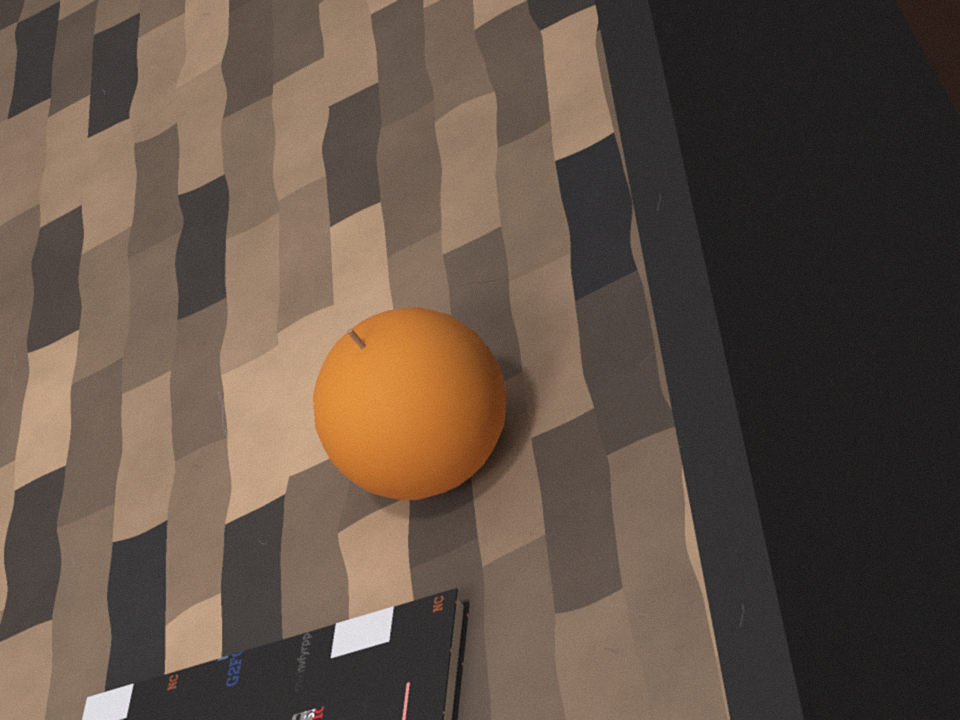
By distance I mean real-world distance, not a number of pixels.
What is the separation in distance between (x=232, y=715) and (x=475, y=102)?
35.3 centimetres

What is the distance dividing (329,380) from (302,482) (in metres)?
0.094

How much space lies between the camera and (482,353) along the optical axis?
3.376 feet

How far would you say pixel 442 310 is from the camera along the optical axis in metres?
1.137

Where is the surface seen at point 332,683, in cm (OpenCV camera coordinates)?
(-5.7, 12.5, 99.9)

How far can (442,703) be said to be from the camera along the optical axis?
96.0cm

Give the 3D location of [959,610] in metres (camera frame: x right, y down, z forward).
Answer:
(0.181, 0.095, 0.972)

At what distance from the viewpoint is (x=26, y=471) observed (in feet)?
4.007

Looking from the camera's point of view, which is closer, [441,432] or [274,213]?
[441,432]

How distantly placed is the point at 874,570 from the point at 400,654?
8.50 inches

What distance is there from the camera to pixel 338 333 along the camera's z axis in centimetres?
116.5

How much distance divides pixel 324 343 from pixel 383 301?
0.033m

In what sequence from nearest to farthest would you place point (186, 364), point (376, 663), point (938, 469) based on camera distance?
point (376, 663) → point (938, 469) → point (186, 364)

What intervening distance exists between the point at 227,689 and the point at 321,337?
20.3 cm

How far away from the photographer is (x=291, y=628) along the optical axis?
104.9 cm

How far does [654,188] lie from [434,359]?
183 mm

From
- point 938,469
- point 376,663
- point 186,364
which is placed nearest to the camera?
point 376,663

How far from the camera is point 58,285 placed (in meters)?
1.317

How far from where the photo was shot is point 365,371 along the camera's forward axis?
3.327ft

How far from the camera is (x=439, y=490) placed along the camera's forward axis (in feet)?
3.385

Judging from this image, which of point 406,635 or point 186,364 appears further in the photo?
point 186,364

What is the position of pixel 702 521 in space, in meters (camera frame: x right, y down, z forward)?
(0.064, 0.047, 0.742)
